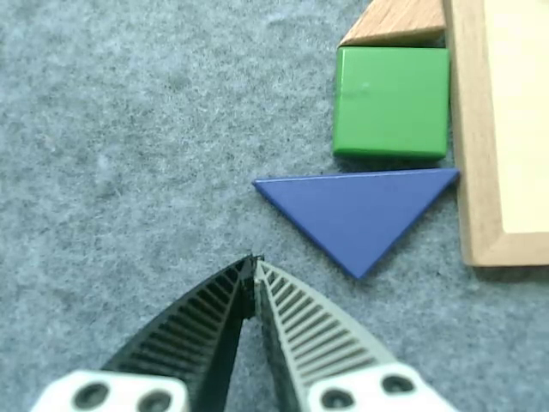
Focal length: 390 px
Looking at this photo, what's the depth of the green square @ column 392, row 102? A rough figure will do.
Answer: approx. 12 cm
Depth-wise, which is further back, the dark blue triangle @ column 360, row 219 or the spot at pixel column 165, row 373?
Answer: the dark blue triangle @ column 360, row 219
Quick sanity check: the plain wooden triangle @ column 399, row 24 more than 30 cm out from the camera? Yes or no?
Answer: no
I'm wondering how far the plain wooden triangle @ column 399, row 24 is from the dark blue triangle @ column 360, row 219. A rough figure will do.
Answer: approx. 6 cm
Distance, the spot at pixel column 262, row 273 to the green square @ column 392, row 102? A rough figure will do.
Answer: approx. 6 cm
